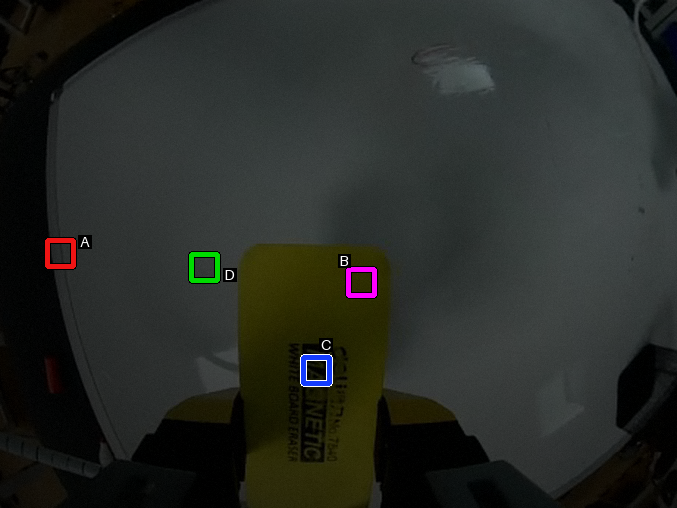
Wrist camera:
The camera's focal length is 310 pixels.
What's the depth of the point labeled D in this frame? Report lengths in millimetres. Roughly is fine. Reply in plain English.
Roughly 197mm.
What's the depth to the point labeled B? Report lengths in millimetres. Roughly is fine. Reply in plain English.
93mm.
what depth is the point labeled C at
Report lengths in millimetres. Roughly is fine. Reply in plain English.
The camera is 89mm from the point labeled C.
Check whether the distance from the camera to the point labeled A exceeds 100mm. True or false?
true
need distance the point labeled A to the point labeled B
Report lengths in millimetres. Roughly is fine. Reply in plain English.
It's about 277mm.
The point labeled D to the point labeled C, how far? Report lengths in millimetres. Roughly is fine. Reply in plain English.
Around 139mm.
